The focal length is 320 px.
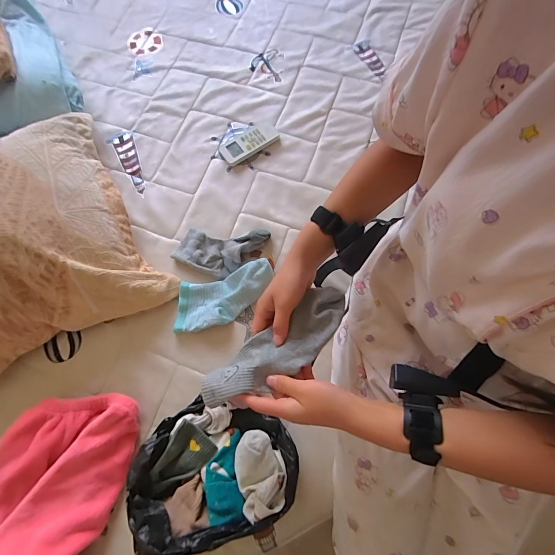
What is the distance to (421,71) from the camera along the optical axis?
0.24m

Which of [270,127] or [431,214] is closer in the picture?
[431,214]

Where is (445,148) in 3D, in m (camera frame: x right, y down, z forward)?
(0.143, -0.110, 0.273)

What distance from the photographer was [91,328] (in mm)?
574

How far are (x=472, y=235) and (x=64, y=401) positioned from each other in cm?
60.5

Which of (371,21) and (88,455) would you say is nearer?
(88,455)

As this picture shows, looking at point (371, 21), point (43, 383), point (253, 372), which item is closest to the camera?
point (253, 372)

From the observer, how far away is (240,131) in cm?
70.8

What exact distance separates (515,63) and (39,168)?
25.89 inches

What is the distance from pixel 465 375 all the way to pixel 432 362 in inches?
1.79

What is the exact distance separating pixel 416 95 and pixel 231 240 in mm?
410

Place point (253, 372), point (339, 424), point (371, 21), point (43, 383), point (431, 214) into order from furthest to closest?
1. point (371, 21)
2. point (43, 383)
3. point (253, 372)
4. point (339, 424)
5. point (431, 214)

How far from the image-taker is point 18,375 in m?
0.56

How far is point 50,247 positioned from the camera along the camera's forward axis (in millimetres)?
501

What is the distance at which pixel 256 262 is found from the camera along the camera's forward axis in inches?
22.31

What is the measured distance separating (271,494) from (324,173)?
56.5cm

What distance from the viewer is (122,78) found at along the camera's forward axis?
2.564 feet

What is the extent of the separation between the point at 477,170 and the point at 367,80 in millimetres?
644

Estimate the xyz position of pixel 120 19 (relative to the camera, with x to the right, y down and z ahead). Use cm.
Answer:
(-41.1, -67.5, 84.0)

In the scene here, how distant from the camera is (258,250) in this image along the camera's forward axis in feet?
2.02

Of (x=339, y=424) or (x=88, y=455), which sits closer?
(x=339, y=424)

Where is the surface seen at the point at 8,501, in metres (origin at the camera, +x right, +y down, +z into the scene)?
(-0.385, 0.320, 0.459)

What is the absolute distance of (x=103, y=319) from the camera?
22.13 inches
